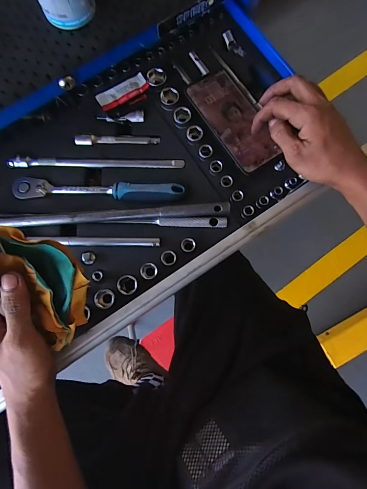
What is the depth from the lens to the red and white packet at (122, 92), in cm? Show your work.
Edges: (99, 105), (146, 80)
Physical size across the line of sight ≈ 8.0 cm
Size in pixels = √((146 − 99)² + (105 − 80)²) = 53 px
Focal length ≈ 300 px
Distance = focal length × physical size ÷ size in pixels = 300 × 8.0 ÷ 53 = 45.3 cm
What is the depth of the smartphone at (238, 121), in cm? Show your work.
Edges: (203, 79), (266, 163)
Physical size across the line of sight ≈ 15.4 cm
Size in pixels = √((266 − 203)² + (163 − 79)²) = 105 px
Distance = focal length × physical size ÷ size in pixels = 300 × 15.4 ÷ 105 = 44.0 cm
